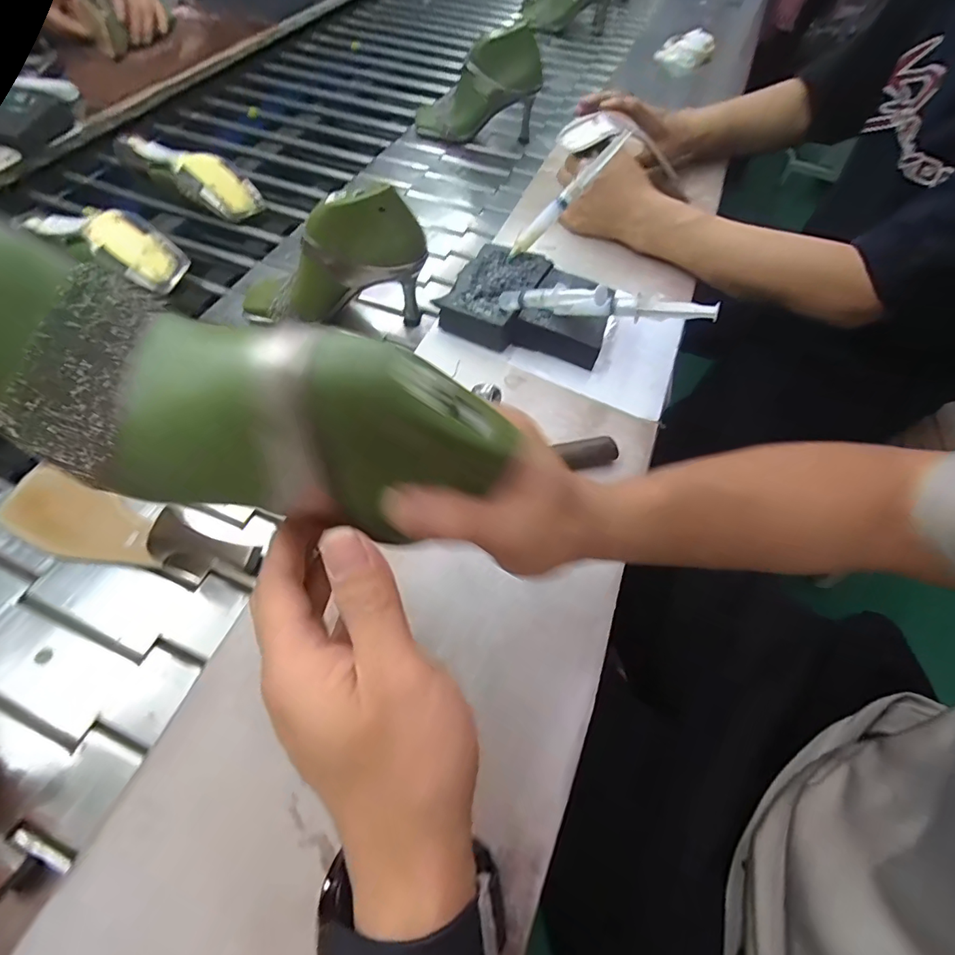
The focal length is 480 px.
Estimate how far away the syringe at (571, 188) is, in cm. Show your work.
Edges: (630, 130), (509, 258)
Actual size ≈ 17.8 cm
Size in the image = √((630 - 509)² + (258 - 130)²) = 176 px
Distance from the camera = focal length · actual size / size in the image = 480 · 17.8 / 176 = 48.5 cm
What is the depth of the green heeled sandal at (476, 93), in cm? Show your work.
Edges: (417, 110), (531, 110)
Actual size ≈ 19.1 cm
Size in the image = 531 - 417 = 114 px
Distance from the camera = focal length · actual size / size in the image = 480 · 19.1 / 114 = 80.4 cm
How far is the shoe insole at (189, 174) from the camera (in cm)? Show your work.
Edges: (121, 135), (259, 212)
Actual size ≈ 22.5 cm
Size in the image = √((259 - 121)² + (212 - 135)²) = 158 px
Distance from the camera = focal length · actual size / size in the image = 480 · 22.5 / 158 = 68.4 cm
